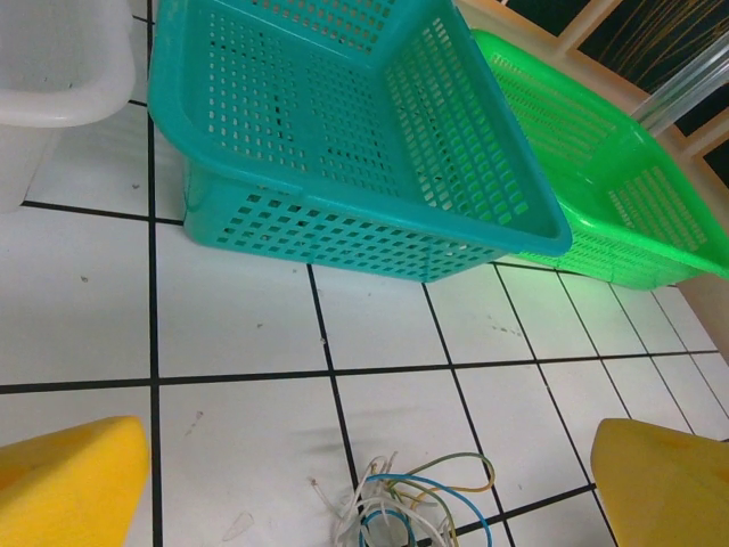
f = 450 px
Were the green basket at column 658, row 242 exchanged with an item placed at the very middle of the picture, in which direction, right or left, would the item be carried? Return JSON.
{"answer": "right"}
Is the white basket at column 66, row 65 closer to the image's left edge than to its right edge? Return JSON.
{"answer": "yes"}
